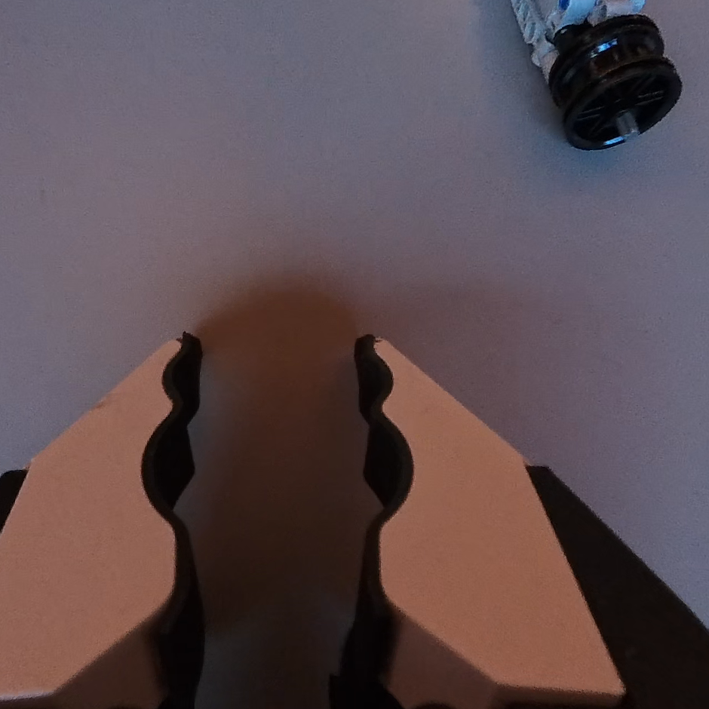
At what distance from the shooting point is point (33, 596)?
67 mm

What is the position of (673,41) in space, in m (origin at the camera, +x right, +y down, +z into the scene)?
(0.106, -0.106, 0.229)

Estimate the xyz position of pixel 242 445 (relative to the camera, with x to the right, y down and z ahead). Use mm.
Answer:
(-29, 23, 147)

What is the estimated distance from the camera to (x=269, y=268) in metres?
0.166

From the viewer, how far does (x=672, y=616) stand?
74mm

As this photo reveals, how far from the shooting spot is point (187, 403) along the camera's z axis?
124mm

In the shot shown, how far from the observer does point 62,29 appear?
0.181 m

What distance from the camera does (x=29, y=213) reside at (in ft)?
0.517

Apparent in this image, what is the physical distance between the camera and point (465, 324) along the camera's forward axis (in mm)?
172

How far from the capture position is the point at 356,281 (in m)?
0.170

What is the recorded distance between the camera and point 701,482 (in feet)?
0.554
